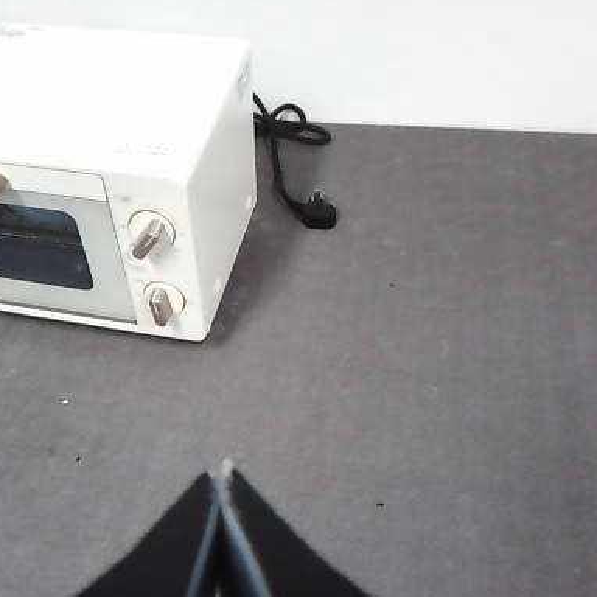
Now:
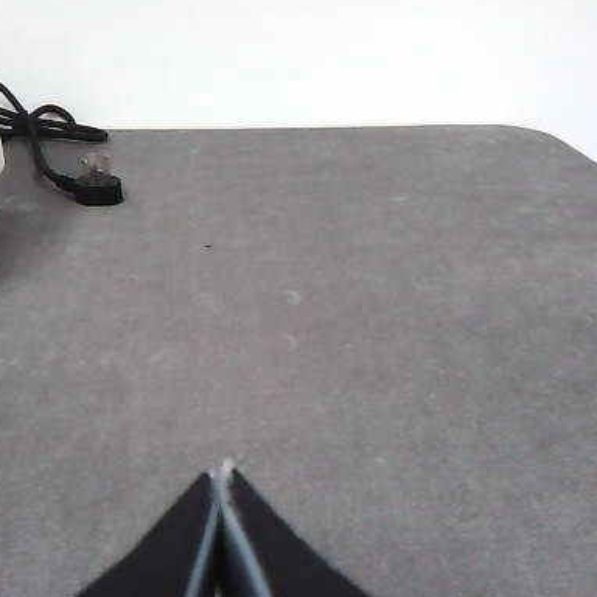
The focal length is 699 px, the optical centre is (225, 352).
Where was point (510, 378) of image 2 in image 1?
[573, 447]
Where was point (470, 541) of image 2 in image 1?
[502, 558]
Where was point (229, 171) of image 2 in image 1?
[422, 192]
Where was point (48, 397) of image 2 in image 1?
[280, 414]
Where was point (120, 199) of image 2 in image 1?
[334, 224]
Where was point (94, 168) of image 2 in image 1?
[317, 198]
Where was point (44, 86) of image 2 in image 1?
[284, 87]
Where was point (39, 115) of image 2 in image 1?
[280, 113]
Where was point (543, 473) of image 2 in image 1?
[563, 523]
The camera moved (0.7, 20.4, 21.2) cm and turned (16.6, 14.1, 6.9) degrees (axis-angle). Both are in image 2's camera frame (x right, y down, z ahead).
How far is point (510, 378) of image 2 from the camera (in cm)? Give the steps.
Same point in image 1: (573, 447)
Lens distortion: small
With the camera's turn undone = (573, 447) rotated by (-16.6, -14.1, -6.9) degrees = (415, 616)
Disparity in y = 616 - 378 = 238 px
Pixels from centre = 616 - 352 = 264 px
Depth = (focal length × move down - pixels from centre × move ahead) / disparity = (699 × 20.4 - 264 × 21.2) / 238 = (14259.6 - 5596.8) / 238 = 8662.8 / 238 = 36.4 cm
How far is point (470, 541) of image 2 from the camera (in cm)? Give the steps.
Same point in image 1: (502, 558)
Lens distortion: small
With the camera's turn undone = (502, 558) rotated by (-16.6, -14.1, -6.9) degrees = (375, 752)
Disparity in y = 752 - 541 = 211 px
Pixels from centre = 752 - 352 = 400 px
Depth = (focal length × move down - pixels from centre × move ahead) / disparity = (699 × 20.4 - 400 × 21.2) / 211 = (14259.6 - 8480) / 211 = 5779.6 / 211 = 27.4 cm
